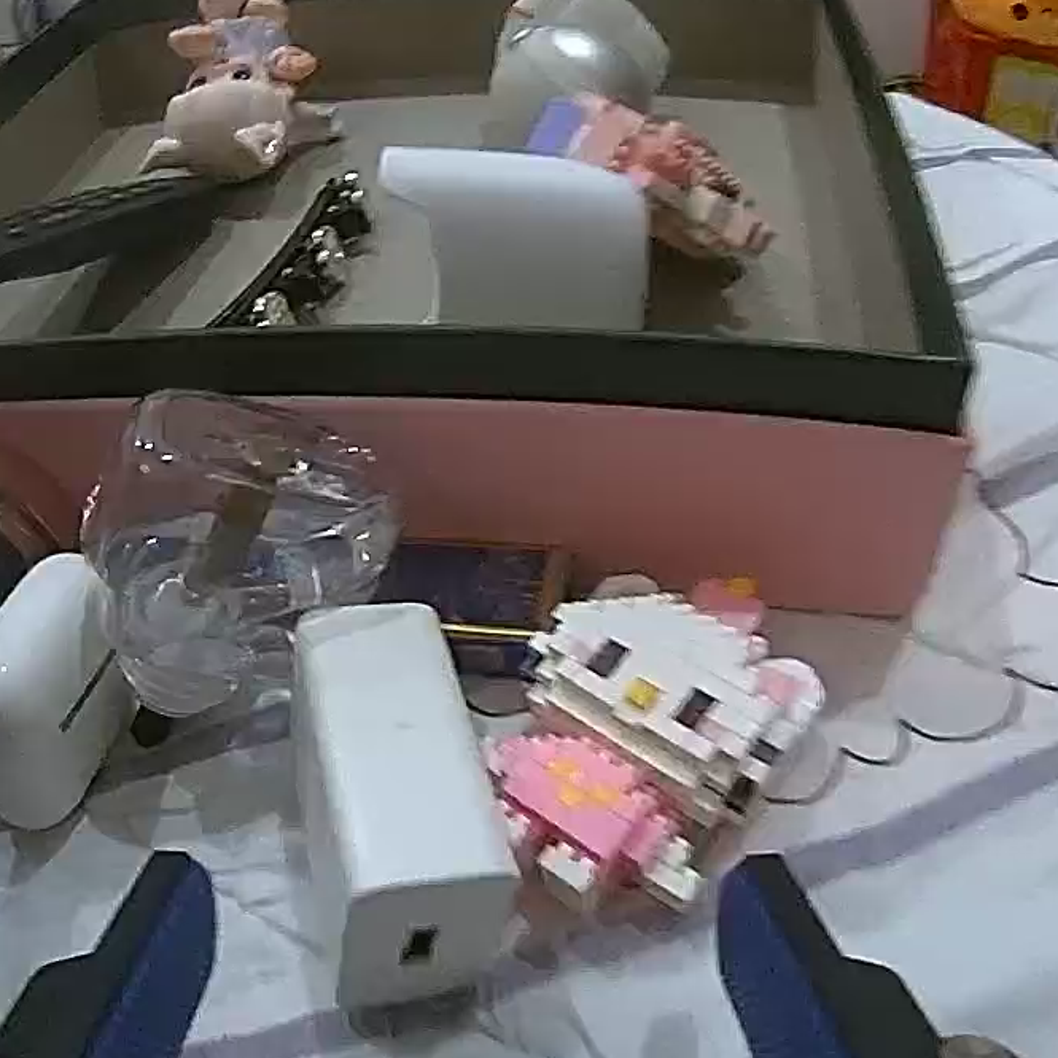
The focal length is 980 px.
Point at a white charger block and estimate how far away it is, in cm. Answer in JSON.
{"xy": [409, 810], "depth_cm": 12.7}
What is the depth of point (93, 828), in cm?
16.9
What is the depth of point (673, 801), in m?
0.144
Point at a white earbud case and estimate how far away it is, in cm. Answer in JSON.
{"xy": [43, 699], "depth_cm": 15.1}
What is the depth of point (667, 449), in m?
0.152
